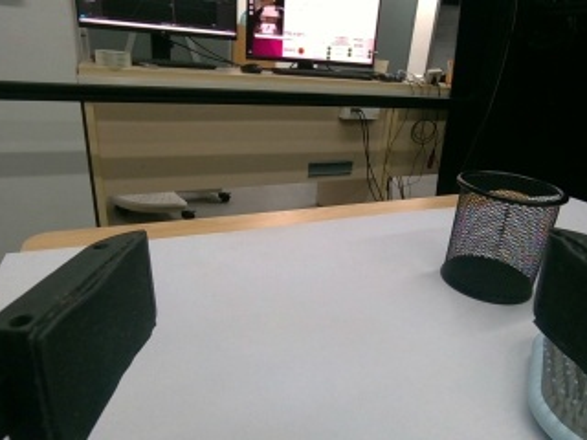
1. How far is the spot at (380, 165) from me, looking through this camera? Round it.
178 cm
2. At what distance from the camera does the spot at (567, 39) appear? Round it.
134 cm
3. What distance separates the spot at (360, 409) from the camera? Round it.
23 cm
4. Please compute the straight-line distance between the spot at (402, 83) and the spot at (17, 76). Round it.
139 cm
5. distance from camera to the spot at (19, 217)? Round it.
127 cm
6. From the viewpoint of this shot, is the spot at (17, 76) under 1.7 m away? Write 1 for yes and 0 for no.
1
